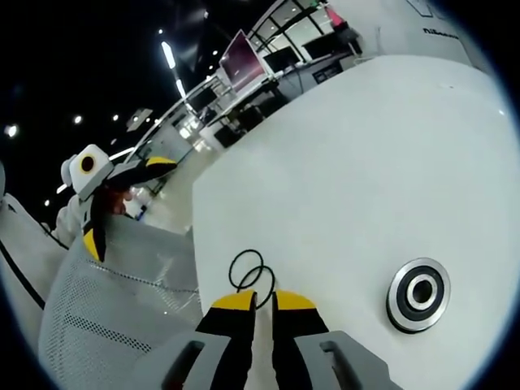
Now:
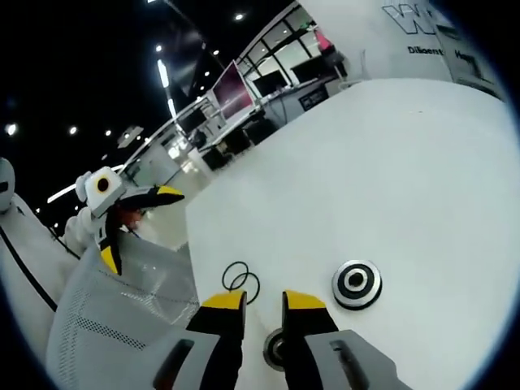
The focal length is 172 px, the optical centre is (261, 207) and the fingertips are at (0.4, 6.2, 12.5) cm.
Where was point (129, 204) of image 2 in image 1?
[118, 183]
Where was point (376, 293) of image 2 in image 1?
[443, 312]
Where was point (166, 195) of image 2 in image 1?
[155, 166]
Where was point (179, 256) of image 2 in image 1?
[187, 241]
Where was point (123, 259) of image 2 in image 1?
[109, 245]
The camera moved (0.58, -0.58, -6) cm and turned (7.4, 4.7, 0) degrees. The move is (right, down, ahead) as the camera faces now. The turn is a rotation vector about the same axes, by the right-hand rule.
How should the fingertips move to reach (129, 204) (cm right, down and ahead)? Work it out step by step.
Same point in image 1: (118, 183)
Lens distortion: too large to triangulate
Estimated depth ~ 23.5 cm
Right of the camera ~ -23.1 cm
Down from the camera ~ -0.5 cm
Offset = (right, down, depth) - fingertips = (-23.1, -0.5, 23.5) - (0.4, 6.2, 12.5) = (-23.5, -6.7, 11.0) cm
Would closing now pinch that exact spot? no
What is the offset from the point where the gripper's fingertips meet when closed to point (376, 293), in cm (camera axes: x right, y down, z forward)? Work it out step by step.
Same point in image 1: (443, 312)
Lens distortion: too large to triangulate
Estimated depth ~ 9.8 cm
Right of the camera ~ 8.9 cm
Down from the camera ~ 6.6 cm
Offset = (right, down, depth) - fingertips = (8.9, 6.6, 9.8) - (0.4, 6.2, 12.5) = (8.5, 0.4, -2.7) cm
Would closing now pinch that exact spot? no
